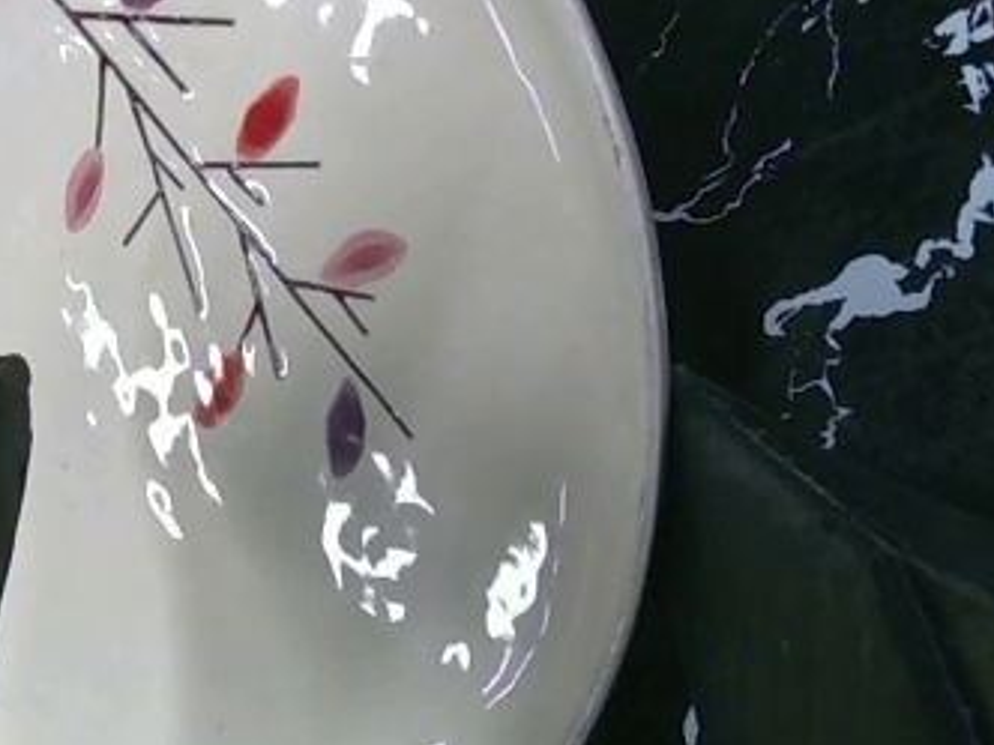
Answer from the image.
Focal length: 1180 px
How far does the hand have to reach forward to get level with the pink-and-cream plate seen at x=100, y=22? 50 millimeters
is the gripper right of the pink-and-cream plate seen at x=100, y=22 yes
